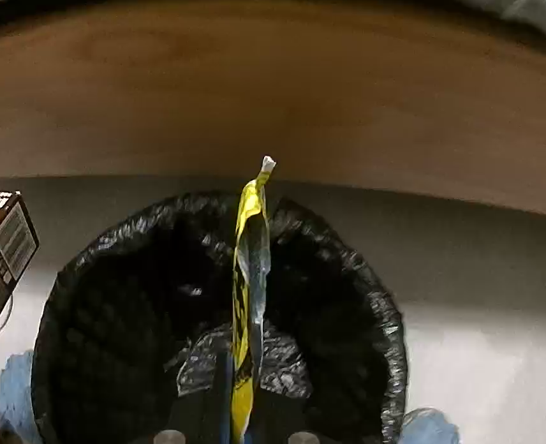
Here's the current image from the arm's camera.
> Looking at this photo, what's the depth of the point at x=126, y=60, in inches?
7 inches.
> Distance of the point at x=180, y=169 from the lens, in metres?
0.30 metres.
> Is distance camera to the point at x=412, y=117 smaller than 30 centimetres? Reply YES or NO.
YES.
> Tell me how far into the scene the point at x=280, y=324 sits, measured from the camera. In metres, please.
0.37 metres.
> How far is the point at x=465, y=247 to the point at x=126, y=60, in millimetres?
528 millimetres.
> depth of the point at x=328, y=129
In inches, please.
9 inches.
